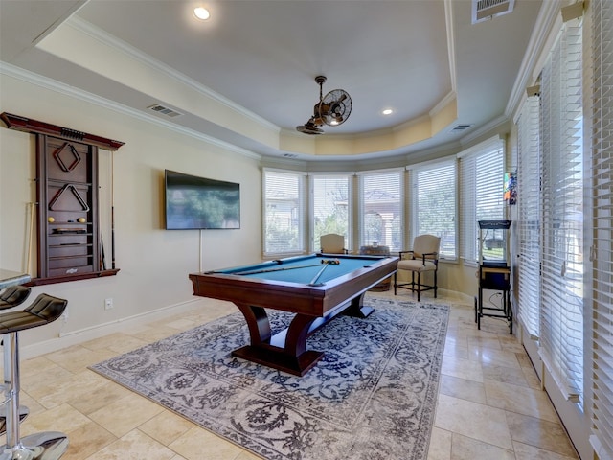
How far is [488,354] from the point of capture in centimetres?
273

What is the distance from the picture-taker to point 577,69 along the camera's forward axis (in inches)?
59.8

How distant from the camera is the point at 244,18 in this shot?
243 centimetres

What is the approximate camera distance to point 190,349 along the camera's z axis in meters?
2.82

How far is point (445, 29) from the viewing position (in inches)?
101

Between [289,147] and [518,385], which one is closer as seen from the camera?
[518,385]

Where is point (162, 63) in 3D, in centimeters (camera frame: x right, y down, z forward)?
(-159, -183, 310)

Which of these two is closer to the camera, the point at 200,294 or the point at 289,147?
the point at 200,294

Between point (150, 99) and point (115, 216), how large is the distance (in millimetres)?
1413

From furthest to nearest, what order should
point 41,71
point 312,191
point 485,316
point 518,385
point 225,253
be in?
1. point 312,191
2. point 225,253
3. point 485,316
4. point 41,71
5. point 518,385

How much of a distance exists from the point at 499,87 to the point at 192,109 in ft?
11.6

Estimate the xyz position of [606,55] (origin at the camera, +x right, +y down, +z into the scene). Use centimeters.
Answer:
(128, -74, 120)

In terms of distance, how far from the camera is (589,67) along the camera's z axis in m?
1.36

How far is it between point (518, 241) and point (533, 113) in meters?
1.42

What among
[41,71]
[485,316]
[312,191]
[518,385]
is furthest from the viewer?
[312,191]

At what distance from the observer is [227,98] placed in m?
3.95

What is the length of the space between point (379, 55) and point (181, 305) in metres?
4.09

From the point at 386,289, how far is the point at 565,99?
4.08m

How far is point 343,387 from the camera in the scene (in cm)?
214

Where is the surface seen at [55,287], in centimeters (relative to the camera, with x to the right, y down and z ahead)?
(-251, 58, 282)

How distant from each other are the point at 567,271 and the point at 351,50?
8.70 feet

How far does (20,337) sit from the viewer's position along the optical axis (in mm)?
2656

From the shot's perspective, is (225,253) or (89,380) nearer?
(89,380)
